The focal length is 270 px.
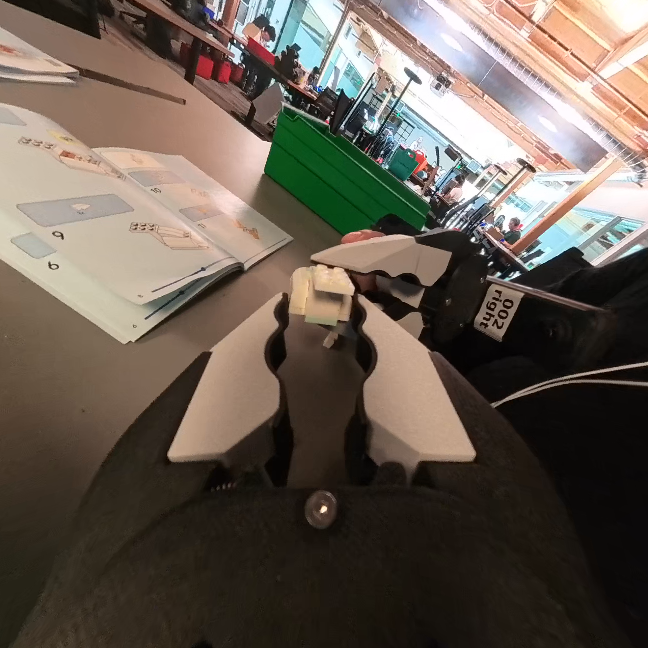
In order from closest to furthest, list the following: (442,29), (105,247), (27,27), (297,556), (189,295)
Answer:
1. (297,556)
2. (105,247)
3. (189,295)
4. (27,27)
5. (442,29)

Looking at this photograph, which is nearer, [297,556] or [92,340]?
[297,556]

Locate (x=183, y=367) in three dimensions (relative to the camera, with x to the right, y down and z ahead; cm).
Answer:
(-8.3, 2.6, 16.0)

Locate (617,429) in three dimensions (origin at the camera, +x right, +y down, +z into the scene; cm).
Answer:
(15.5, 5.6, 14.4)

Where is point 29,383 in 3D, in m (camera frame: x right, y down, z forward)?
(-0.128, 0.026, 0.118)

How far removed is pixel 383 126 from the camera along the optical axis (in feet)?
15.421

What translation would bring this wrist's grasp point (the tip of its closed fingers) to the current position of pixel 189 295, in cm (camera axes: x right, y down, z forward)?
(-9.1, -0.4, 3.2)

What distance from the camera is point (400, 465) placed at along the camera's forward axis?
0.060 meters

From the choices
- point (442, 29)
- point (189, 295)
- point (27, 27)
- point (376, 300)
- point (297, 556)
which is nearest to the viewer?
point (297, 556)

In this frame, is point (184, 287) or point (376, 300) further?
point (376, 300)

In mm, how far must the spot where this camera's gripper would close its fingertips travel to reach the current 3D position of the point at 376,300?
78

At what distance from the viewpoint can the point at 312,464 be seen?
162 mm

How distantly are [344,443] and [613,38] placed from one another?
6.450 m

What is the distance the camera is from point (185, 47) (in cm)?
383.2

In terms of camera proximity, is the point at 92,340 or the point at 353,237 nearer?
the point at 92,340

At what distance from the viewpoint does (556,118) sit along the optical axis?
4.392m

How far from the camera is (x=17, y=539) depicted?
0.295 ft

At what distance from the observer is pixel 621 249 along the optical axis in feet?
15.337

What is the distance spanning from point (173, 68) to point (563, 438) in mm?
5202

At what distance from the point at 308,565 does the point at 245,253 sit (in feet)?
0.849

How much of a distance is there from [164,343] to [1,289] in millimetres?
77

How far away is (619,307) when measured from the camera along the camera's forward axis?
0.728ft

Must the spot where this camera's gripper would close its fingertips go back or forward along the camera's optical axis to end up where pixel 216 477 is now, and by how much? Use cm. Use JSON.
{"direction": "back", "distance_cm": 9.2}

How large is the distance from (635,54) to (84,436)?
18.879 ft

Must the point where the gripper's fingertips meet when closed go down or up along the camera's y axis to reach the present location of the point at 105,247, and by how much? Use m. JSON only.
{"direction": "up", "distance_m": 0.029}

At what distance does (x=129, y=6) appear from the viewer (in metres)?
3.878

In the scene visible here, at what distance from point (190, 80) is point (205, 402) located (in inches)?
146.02
